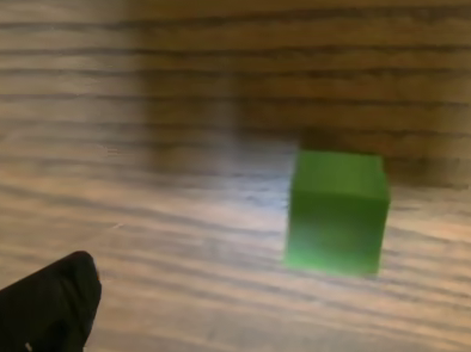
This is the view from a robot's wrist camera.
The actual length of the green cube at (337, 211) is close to 3.7 centimeters.
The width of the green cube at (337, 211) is 2.6 centimeters.
